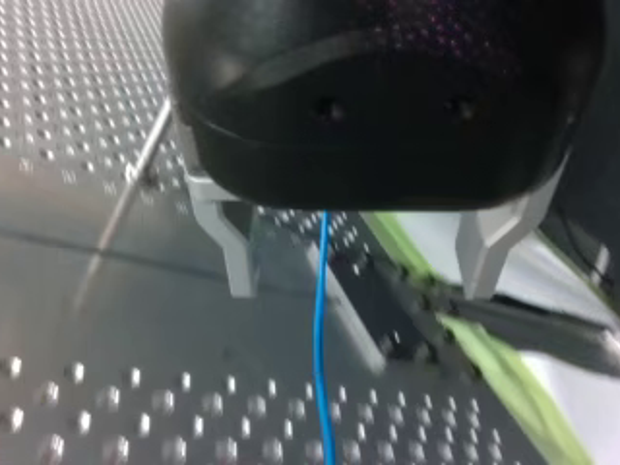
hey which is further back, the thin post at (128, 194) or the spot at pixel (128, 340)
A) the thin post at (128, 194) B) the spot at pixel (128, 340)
A
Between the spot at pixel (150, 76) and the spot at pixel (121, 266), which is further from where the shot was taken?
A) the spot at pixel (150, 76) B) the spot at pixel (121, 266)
A
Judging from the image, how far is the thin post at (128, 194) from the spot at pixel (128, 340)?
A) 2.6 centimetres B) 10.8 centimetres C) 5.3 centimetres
B
